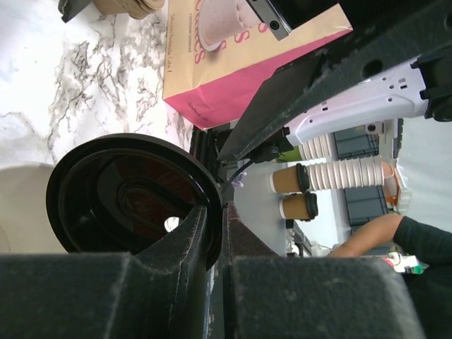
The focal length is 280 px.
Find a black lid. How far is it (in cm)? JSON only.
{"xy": [115, 188], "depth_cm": 15.4}
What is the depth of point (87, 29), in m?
0.30
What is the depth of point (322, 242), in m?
1.30
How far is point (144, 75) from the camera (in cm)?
38.2
